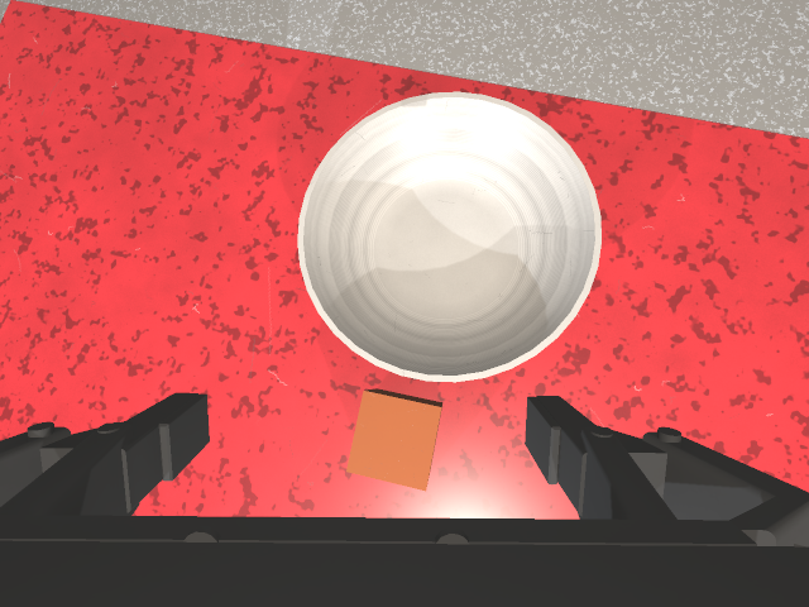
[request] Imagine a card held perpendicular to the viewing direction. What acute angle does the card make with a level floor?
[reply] 11 deg
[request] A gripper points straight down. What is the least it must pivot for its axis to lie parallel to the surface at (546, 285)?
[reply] 46 deg
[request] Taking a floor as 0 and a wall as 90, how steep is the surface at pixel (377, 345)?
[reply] 56 deg
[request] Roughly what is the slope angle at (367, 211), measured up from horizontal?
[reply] 35 deg
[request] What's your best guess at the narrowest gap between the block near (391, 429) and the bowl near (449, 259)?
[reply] 1.0 centimeters
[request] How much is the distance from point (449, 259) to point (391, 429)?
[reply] 9.7 centimeters
